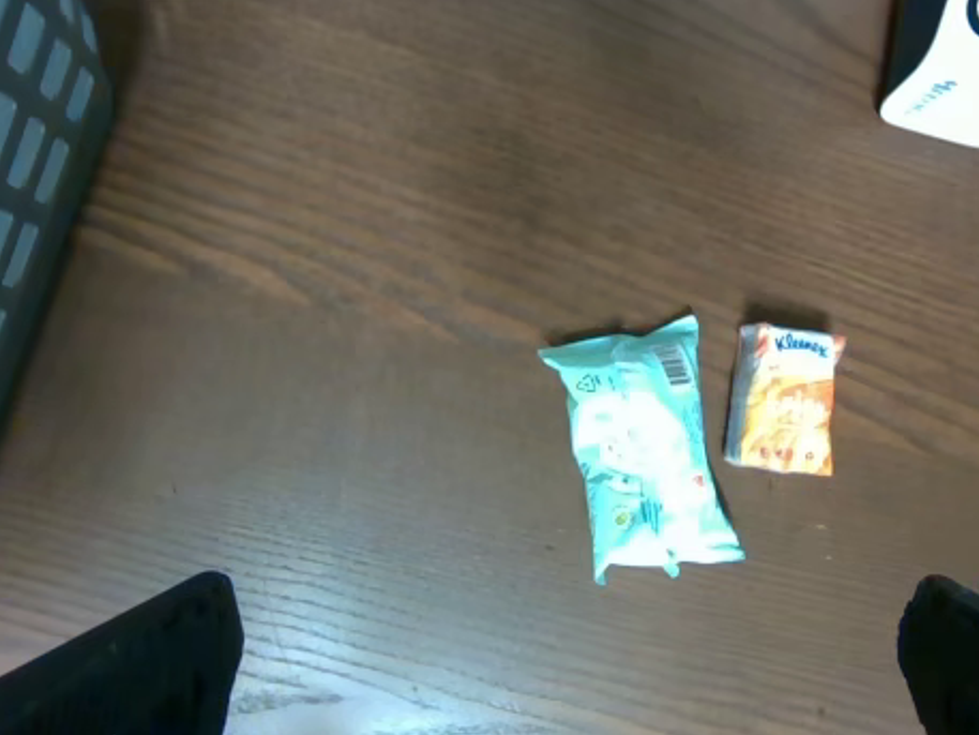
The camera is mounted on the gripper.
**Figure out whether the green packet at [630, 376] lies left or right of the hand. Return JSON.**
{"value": "right"}

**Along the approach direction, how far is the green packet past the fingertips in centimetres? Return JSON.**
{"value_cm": 22.8}

